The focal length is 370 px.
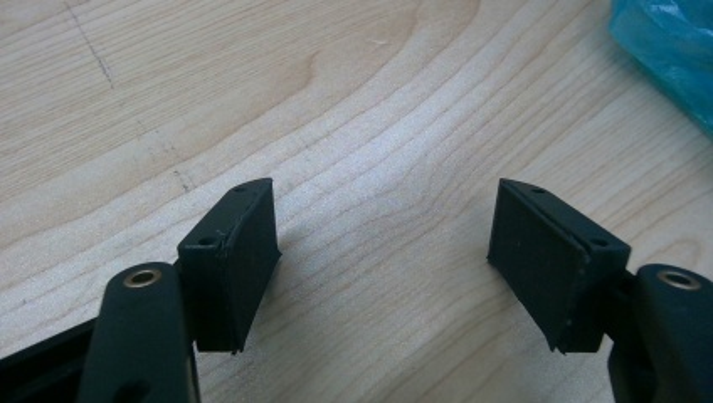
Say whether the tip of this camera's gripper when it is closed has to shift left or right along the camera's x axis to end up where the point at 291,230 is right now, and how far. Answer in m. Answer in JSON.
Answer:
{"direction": "left", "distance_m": 0.030}

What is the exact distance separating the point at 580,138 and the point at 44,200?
184 millimetres

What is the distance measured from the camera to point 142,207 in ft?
0.38

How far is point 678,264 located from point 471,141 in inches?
2.80

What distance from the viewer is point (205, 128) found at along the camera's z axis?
0.432 ft

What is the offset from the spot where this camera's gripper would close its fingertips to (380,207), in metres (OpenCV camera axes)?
(-0.002, -0.006, 0.003)

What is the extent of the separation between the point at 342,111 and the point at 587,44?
0.11 meters

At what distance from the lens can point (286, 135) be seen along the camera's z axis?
13.0cm

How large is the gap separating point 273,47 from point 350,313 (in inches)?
4.42

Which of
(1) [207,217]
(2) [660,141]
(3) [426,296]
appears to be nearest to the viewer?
(1) [207,217]

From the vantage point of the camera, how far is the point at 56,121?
0.13m

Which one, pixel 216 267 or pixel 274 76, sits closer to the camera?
pixel 216 267

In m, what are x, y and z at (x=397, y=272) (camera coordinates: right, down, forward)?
(0.012, 0.021, 0.107)

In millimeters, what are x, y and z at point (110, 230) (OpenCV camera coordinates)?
(-77, 9, 113)

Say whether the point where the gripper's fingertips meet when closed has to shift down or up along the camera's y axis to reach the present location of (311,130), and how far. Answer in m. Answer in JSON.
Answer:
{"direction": "up", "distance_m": 0.033}

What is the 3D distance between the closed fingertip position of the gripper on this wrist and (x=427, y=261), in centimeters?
1.6

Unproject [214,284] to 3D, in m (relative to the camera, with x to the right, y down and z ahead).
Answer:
(-0.026, 0.015, 0.068)

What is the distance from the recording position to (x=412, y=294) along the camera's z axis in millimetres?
104

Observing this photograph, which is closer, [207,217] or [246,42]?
[207,217]

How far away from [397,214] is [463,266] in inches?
0.99

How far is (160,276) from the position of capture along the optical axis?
67mm

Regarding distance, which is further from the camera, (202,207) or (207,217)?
(202,207)

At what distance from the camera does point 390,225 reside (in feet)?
0.37

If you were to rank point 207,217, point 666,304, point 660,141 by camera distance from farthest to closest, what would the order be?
point 660,141, point 207,217, point 666,304

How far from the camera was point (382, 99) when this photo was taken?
137mm

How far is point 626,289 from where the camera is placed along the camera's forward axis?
0.07 m

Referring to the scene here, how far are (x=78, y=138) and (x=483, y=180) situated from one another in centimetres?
14.3
